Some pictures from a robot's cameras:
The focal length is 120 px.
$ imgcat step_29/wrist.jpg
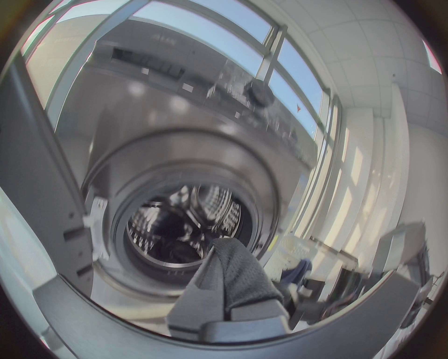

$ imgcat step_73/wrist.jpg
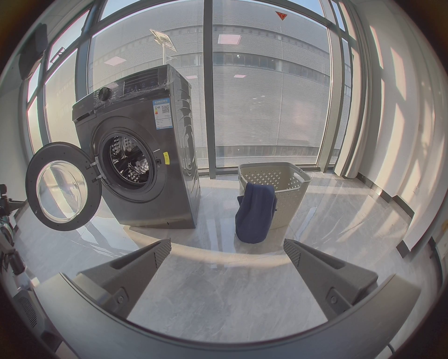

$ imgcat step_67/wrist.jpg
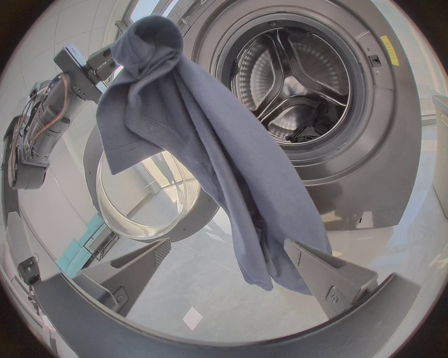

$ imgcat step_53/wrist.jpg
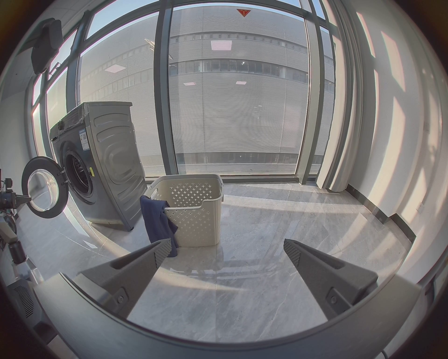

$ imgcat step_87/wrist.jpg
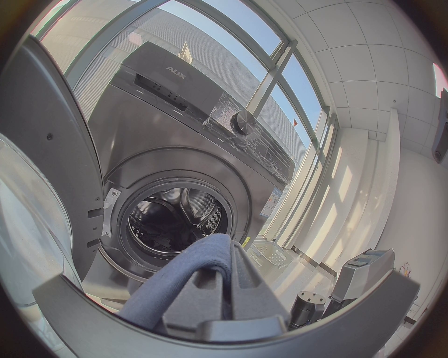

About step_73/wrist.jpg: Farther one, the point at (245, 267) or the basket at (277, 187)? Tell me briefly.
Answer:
The basket at (277, 187), I'd say.
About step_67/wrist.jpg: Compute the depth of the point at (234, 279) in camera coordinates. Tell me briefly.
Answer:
Its depth is about 38.3 cm.
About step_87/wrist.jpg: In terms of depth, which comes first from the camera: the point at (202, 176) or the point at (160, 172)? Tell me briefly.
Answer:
It looks like the point at (160, 172) is nearer.
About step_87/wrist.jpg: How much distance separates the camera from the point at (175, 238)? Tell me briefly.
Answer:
Looks like 45.6 cm.
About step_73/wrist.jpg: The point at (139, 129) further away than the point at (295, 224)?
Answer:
no
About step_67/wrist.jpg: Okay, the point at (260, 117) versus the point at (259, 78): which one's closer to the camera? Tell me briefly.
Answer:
The point at (259, 78).
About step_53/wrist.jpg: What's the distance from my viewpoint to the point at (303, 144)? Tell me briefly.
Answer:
Roughly 121.6 cm from the viewpoint.
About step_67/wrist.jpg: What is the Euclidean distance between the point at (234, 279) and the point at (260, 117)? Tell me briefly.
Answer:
Roughly 70.5 cm.
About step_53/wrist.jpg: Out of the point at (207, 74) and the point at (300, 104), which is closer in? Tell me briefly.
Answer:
Should be the point at (207, 74).
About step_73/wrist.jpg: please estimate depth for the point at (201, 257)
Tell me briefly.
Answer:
57.1 cm or so.
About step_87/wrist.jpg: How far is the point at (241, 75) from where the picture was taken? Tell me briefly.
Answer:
Approximately 101.3 cm.
